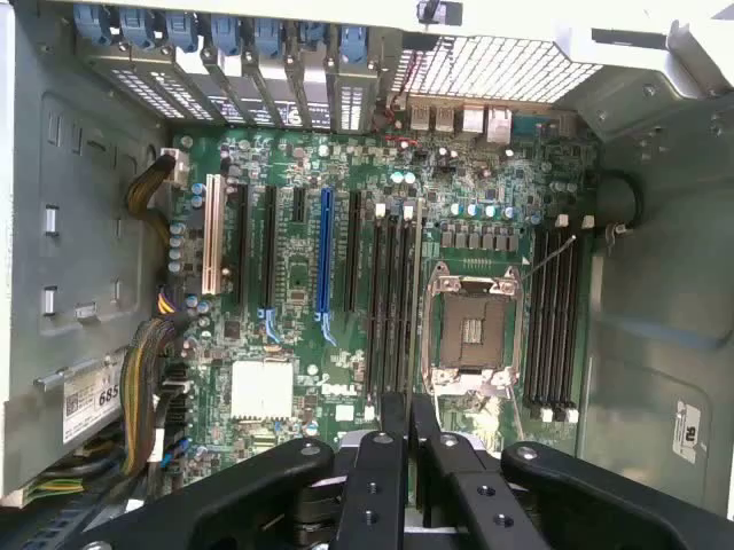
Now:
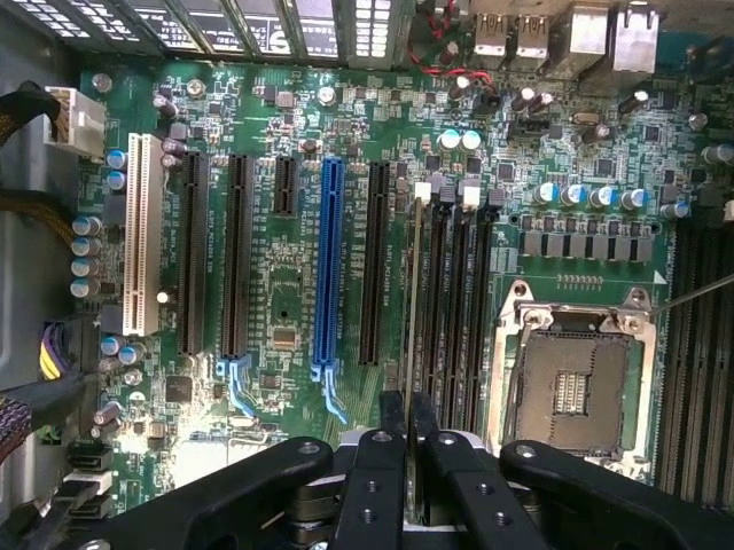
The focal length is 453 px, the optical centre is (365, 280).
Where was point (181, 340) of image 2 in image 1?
[236, 297]
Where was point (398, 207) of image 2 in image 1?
[367, 218]
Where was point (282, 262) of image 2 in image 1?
[296, 251]
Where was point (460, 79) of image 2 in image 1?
[402, 143]
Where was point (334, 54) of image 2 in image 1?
[328, 125]
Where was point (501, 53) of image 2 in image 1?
[426, 128]
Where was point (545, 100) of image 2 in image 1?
[452, 155]
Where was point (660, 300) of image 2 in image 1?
[525, 274]
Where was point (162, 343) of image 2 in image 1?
[222, 300]
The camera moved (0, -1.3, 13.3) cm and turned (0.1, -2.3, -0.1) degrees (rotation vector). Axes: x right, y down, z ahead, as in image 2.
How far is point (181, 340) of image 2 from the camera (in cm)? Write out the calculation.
Same point in image 1: (236, 297)
Lens distortion: small
Corrected for the turn = (236, 297) rotated by (-0.1, 2.3, 0.1) degrees = (255, 297)
Shift in x = 255 - 181 = 74 px
Pixels from centre = 255 - 365 = -110 px
Depth = (focal length * move right - pixels from centre * move ahead) / shift = (453 * 0 - (-110) * 13.3) / 74 = (0 - (-1463)) / 74 = 1463 / 74 = 19.8 cm
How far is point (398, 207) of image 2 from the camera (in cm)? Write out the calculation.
Same point in image 1: (367, 218)
Lens distortion: small
Corrected for the turn = (367, 218) rotated by (-0.1, 2.3, 0.1) degrees = (385, 219)
Shift in x = 385 - 398 = -13 px
Pixels from centre = 385 - 365 = 20 px
Depth = (focal length * move right - pixels from centre * move ahead) / shift = (453 * 0 - 20 * 13.3) / (-13) = (0 - 266) / (-13) = -266 / (-13) = 20.5 cm
